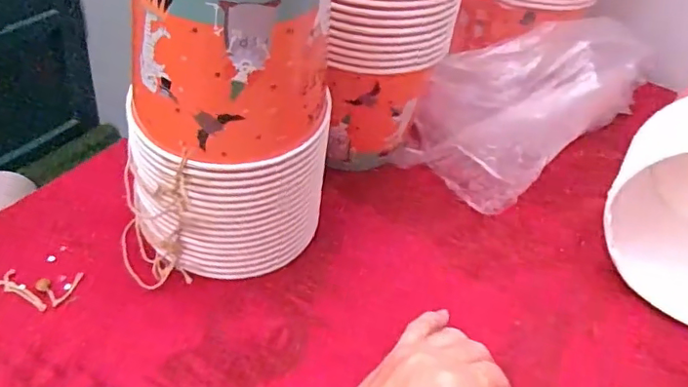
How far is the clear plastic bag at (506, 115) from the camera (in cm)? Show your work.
Opposite edges: (430, 169), (617, 21)
Real size ≈ 25.2 cm
Size in the image = sqrt((617 - 430)^2 + (169 - 21)^2) = 238 px
Focal length ≈ 550 px
Distance from the camera = focal length * real size / size in the image = 550 * 25.2 / 238 = 58.2 cm
